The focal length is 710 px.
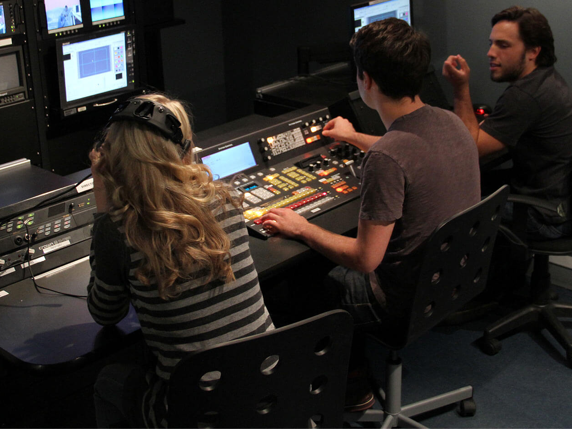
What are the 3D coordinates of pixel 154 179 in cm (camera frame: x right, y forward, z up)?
(-27, 148, 7)

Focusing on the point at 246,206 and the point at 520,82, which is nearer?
the point at 246,206

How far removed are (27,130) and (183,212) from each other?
2413 mm

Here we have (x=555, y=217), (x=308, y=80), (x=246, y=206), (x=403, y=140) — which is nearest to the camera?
(x=403, y=140)

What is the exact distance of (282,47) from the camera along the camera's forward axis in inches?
177

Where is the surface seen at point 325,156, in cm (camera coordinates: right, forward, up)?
(15, 270, 22)

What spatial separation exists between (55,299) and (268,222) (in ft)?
2.15

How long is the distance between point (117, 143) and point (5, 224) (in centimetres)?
57

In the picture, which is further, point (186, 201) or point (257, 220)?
point (257, 220)

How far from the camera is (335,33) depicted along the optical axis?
160 inches

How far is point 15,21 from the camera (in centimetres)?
341

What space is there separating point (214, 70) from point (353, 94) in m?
2.43

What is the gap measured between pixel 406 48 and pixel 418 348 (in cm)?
142

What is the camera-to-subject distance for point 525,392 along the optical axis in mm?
2659

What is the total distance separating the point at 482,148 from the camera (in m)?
2.76

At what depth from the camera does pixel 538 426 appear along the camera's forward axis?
2477mm

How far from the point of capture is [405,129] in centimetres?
192

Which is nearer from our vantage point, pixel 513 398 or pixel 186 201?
pixel 186 201

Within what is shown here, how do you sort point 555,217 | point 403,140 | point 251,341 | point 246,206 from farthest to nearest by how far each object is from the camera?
point 555,217 > point 246,206 > point 403,140 > point 251,341

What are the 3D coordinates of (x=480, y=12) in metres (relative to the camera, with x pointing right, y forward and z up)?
(0.91, 3.36, 0.95)

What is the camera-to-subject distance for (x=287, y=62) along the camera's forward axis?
4522mm

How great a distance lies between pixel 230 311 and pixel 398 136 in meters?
0.69

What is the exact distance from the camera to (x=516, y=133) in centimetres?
272
